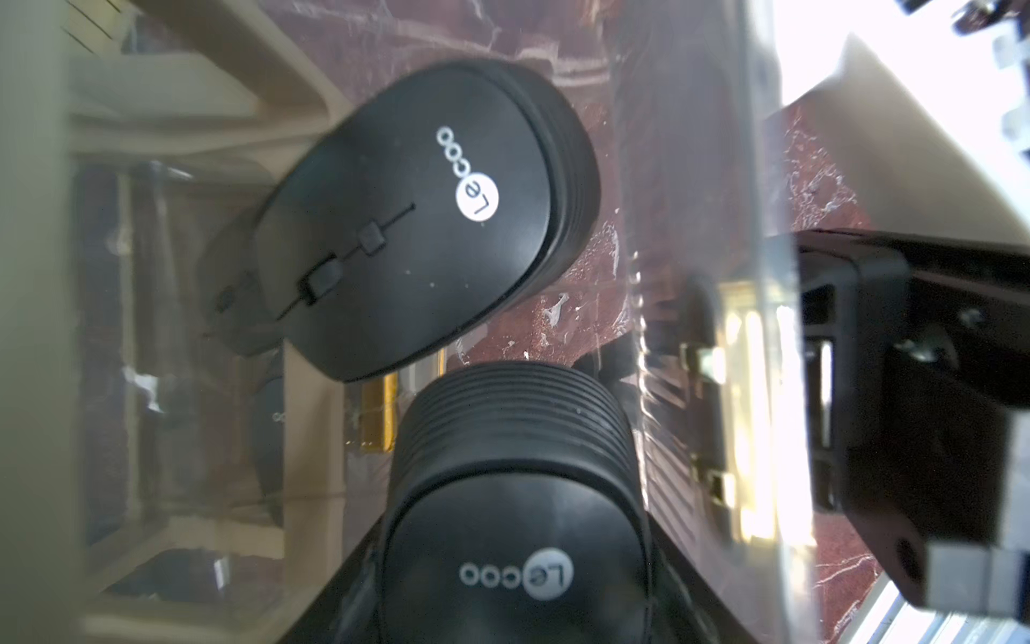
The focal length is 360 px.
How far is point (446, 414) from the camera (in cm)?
7.4
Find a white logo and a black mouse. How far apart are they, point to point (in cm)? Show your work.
White logo: at (545, 575), depth ≈ 6.5 cm
Black mouse: at (434, 211), depth ≈ 8.4 cm
Offset in the image plane ≈ 7.1 cm
Depth offset = 8.4 - 6.5 = 1.9 cm
Distance = √(offset in the image plane² + depth offset²) = √(7.1² + 1.9²) = 7.3 cm
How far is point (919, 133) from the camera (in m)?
0.078
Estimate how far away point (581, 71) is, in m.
0.265
